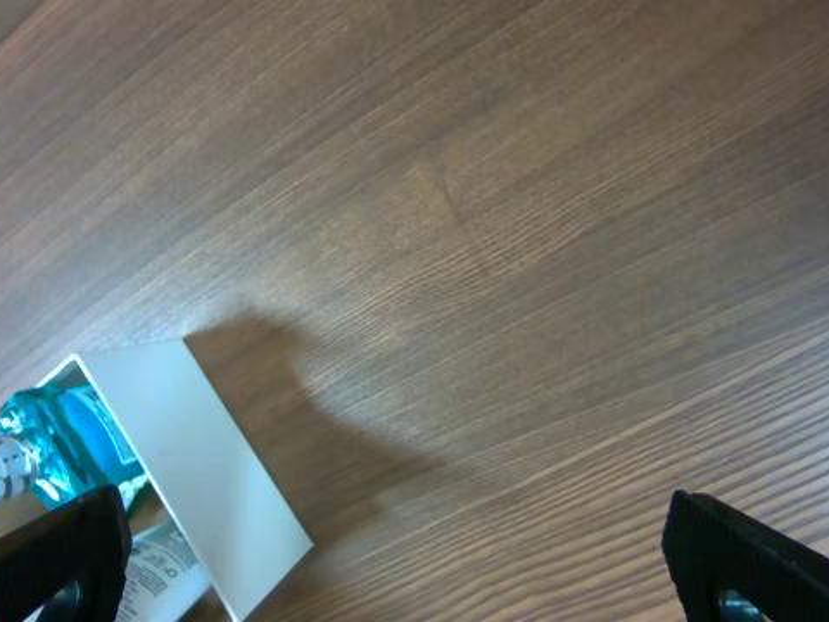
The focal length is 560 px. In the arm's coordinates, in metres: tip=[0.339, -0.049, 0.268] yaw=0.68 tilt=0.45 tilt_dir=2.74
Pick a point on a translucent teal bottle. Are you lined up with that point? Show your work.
Translucent teal bottle: pixel (57, 450)
Going straight down, the gripper lands at: (509, 350)
Gap right in the picture ≈ -0.237 m
Gap up in the picture ≈ -0.049 m
Picture right, in the arm's axes = (cos(yaw), sin(yaw)) = (cos(0.68), sin(0.68)) = (0.778, 0.629)
Picture up, in the arm's axes = (-sin(yaw), cos(yaw)) = (-0.629, 0.778)
Move = gap right × picture right + gap up × picture up = -0.237 × (0.778, 0.629) + (-0.049) × (-0.629, 0.778) = (-0.154, -0.187) m
Target = tip + move = (0.339, -0.049) + (-0.154, -0.187) = (0.185, -0.236) m
Length of the move = √((-0.154)² + (-0.187)²) = 0.242 m
Lined up (within 0.02 m)? 0.242 ≥ 0.02, so no
